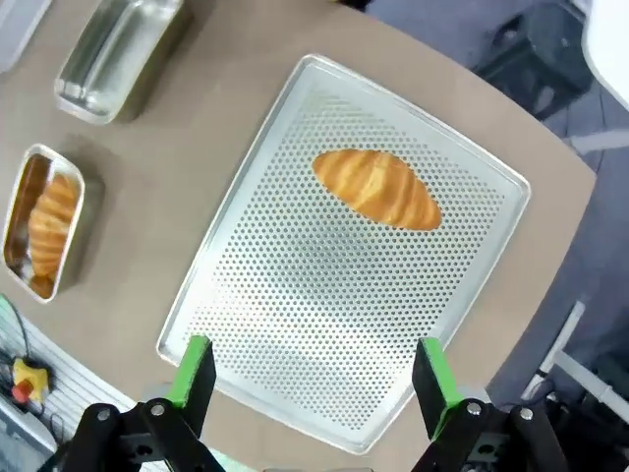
ok so the tray at (295, 325) and the spot at (482, 16), which one is further away from the camera in this shot
1: the spot at (482, 16)
2: the tray at (295, 325)

1

ok so the spot at (353, 163) and the spot at (372, 401), which one is further away from the camera in this shot
1: the spot at (353, 163)
2: the spot at (372, 401)

2

Range to the spot at (296, 81)?
1: 33.3 inches
2: 50.2 inches
3: 14.6 inches
4: 22.0 inches

3

Tell me how far into the scene the spot at (336, 343) sits, measured from the camera.
1: 29.0 inches
2: 16.1 inches

2

Give me the depth of the spot at (380, 53).
1: 14.4 inches
2: 9.4 inches

1

